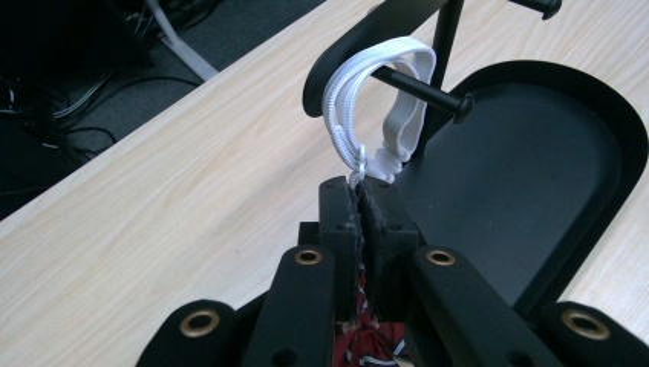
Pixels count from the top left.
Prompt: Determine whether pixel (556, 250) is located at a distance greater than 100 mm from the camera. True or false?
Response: true

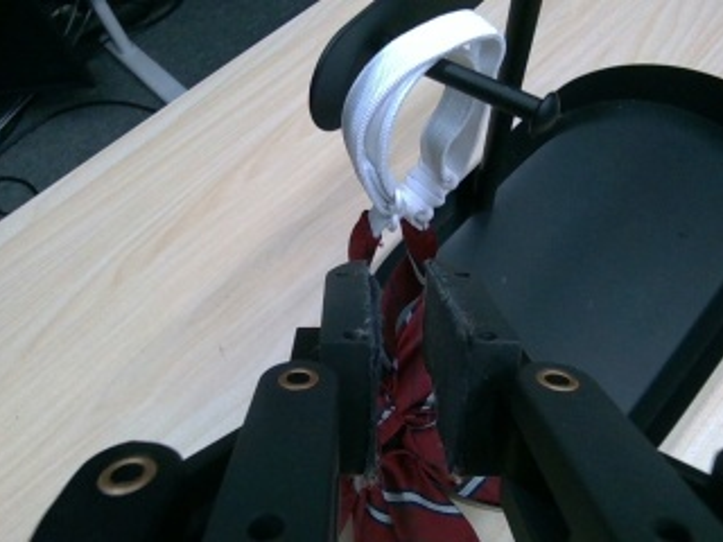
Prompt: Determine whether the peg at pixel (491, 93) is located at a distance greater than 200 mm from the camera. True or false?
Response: false

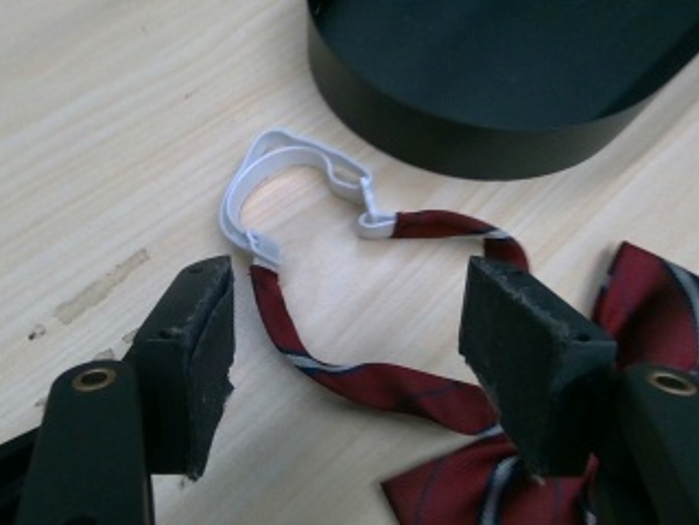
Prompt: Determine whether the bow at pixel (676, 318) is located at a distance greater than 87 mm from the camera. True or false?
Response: true

